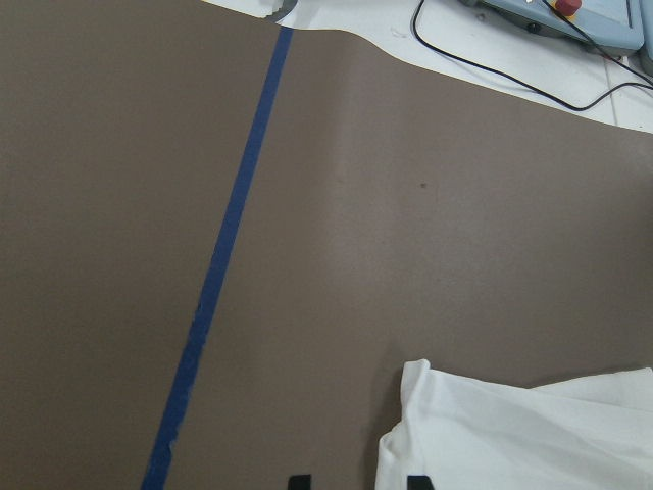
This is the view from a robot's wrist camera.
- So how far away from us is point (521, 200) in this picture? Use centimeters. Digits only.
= 35.1
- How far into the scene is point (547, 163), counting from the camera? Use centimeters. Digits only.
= 37.4
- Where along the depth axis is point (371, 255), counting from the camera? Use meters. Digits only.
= 0.301
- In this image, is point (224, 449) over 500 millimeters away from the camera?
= No
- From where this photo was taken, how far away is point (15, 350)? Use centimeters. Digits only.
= 23.1
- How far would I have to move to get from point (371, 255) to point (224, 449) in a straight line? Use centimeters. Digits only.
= 14.0
